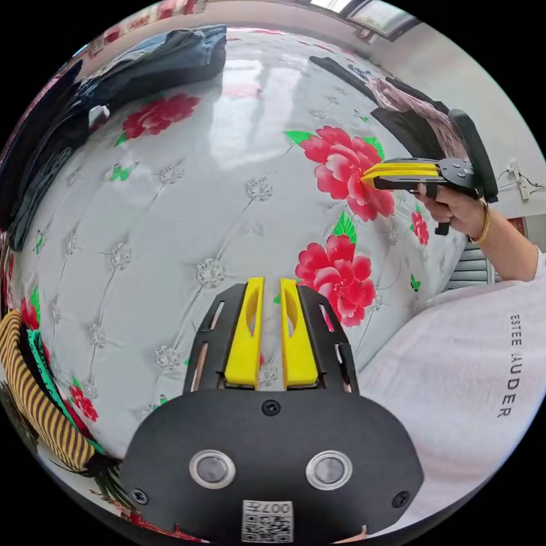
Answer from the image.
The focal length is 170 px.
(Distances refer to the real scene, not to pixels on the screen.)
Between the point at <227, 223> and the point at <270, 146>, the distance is 140 mm.
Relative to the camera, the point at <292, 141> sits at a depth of 215 mm.
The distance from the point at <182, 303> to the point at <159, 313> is 34 mm.
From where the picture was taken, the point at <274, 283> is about 197 mm away.
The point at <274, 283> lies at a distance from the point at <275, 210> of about 93 mm.
